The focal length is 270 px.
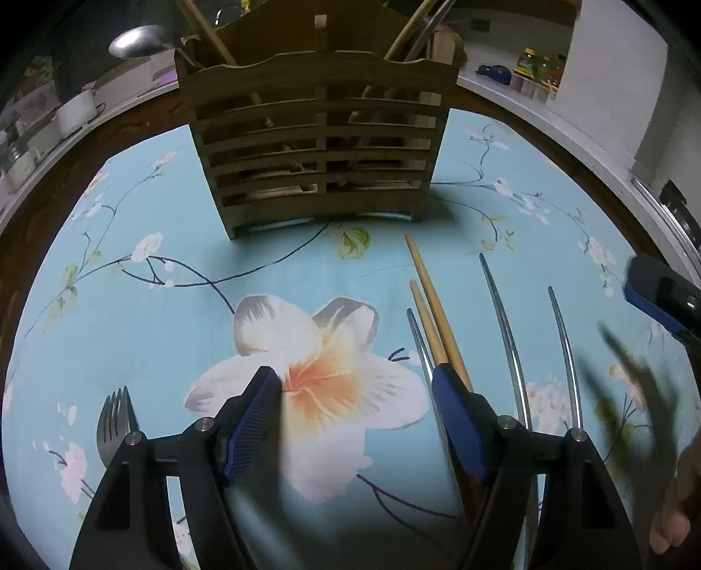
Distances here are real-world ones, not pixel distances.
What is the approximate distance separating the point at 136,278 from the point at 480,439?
0.212 metres

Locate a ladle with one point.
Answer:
(135, 40)

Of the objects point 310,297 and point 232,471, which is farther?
point 310,297

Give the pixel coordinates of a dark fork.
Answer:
[114, 416]

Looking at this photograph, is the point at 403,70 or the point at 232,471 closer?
the point at 232,471

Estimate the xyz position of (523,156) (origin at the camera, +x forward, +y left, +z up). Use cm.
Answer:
(30.6, -24.6, 21.6)

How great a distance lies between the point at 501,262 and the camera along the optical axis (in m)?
0.170

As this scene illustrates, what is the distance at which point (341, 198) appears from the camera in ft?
0.576

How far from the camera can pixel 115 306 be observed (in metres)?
0.134

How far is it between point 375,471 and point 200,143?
19.0cm

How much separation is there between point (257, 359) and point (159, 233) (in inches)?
5.47

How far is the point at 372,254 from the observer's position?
0.570 feet

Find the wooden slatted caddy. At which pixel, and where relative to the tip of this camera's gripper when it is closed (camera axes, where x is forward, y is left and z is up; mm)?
[317, 145], offset (11, 21, 128)

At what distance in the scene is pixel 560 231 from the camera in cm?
20.5

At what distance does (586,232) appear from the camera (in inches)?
8.45

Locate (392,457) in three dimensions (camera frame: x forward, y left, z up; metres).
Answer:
(0.108, -0.017, -0.066)

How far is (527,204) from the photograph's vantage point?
22.2 centimetres

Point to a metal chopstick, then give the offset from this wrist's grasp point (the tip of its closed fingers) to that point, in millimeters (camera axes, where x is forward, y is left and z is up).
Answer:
(418, 335), offset (13, -34, 19)

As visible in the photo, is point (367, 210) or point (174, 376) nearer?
point (174, 376)

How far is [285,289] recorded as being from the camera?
155 millimetres

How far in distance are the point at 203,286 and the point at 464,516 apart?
7.35 inches
